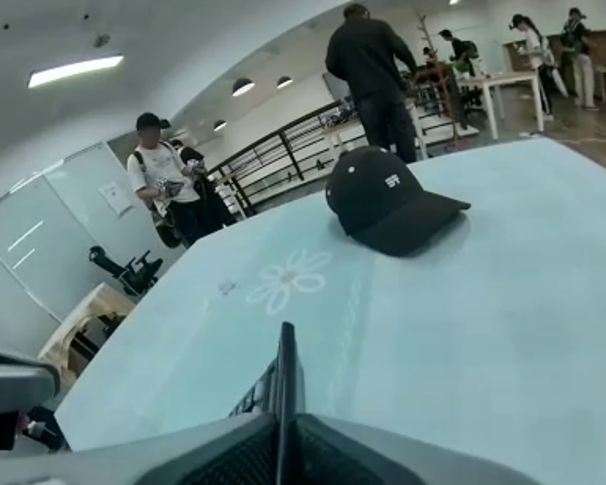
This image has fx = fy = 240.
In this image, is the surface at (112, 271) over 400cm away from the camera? nope
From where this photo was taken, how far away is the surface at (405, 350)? 18.4cm
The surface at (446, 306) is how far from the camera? 20.4cm
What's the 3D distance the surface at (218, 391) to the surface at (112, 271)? 299.0cm
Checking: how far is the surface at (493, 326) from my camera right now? 16.4cm
